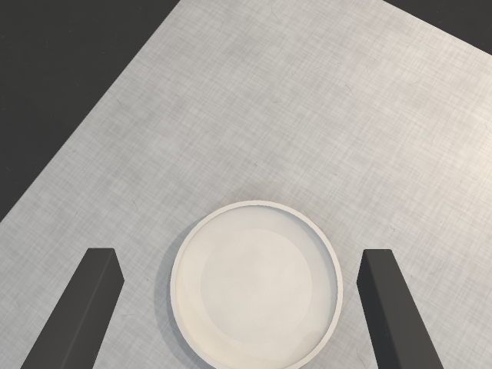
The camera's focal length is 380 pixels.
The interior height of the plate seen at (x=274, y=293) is 1 centimeter.
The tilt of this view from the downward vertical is 14°.
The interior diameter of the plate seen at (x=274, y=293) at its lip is 13 centimeters.
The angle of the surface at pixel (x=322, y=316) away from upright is 69°.
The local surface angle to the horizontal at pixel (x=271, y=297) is 0°.
